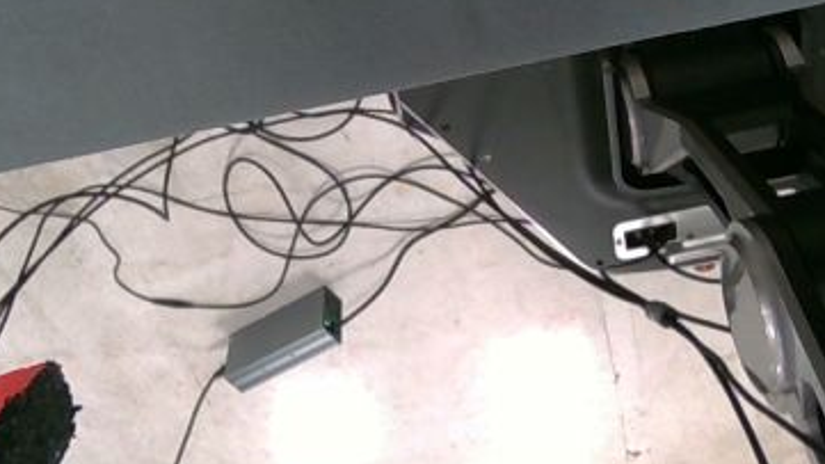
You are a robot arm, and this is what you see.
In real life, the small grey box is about 0.2 metres long.
